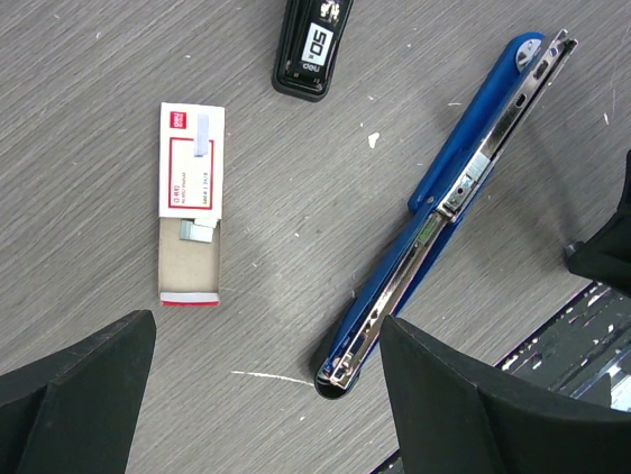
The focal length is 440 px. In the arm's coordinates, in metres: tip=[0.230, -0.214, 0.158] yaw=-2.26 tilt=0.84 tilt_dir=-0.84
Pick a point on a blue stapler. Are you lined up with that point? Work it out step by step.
Blue stapler: at (532, 61)
Spot straight below the gripper: (231, 285)
Gap right in the image ~ 0.196 m
Gap up in the image ~ 0.151 m
Image right, in the arm's axes = (cos(yaw), sin(yaw)) = (cos(-2.26), sin(-2.26)) = (-0.636, -0.772)
Image up, in the arm's axes = (-sin(yaw), cos(yaw)) = (0.772, -0.636)
Move = gap right * image right + gap up * image up = 0.196 * (-0.636, -0.772) + 0.151 * (0.772, -0.636) = (-0.008, -0.247) m
Goal = tip + move = (0.230, -0.214) + (-0.008, -0.247) = (0.222, -0.461) m
Length of the move = sqrt((-0.008)**2 + (-0.247)**2) = 0.247 m
Lined up (within 0.02 m)? 0.247 >= 0.02, so no
